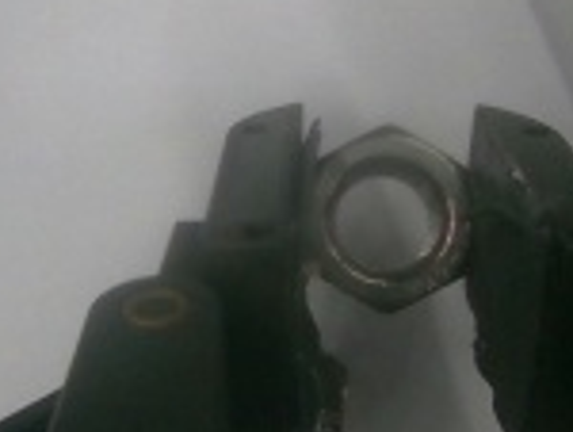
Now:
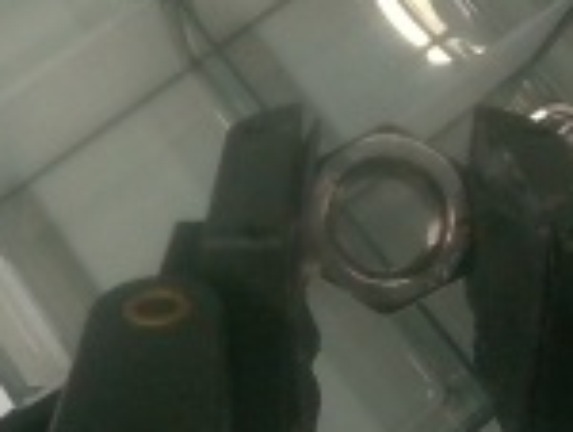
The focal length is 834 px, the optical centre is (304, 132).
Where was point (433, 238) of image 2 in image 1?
moved
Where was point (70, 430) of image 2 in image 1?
on the gripper
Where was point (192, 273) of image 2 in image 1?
on the gripper
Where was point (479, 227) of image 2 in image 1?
on the gripper
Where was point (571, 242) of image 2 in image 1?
on the gripper
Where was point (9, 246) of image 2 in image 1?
out of view
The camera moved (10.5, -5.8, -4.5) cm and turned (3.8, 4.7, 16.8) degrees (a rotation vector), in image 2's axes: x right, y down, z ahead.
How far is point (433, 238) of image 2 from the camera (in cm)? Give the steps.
In image 1: it moved, so can't triangulate
Depth: about 9.3 cm
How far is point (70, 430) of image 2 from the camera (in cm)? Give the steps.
In image 1: it moves with the camera, so can't triangulate
Depth: about 5.7 cm
